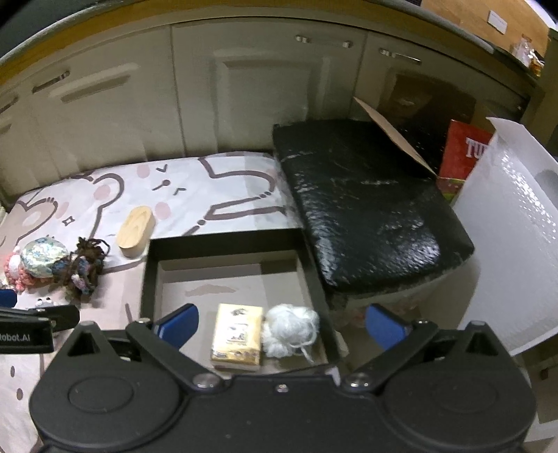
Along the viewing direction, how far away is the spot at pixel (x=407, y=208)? 34.2 cm from the camera.
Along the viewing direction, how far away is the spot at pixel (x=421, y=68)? 40.9 cm from the camera.
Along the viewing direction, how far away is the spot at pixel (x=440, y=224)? 32.9 cm from the camera.
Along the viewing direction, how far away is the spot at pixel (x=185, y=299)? 31.9 cm from the camera.
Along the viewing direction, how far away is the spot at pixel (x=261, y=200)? 45.1 cm from the camera.
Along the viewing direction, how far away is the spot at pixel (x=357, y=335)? 43.4 cm from the camera.
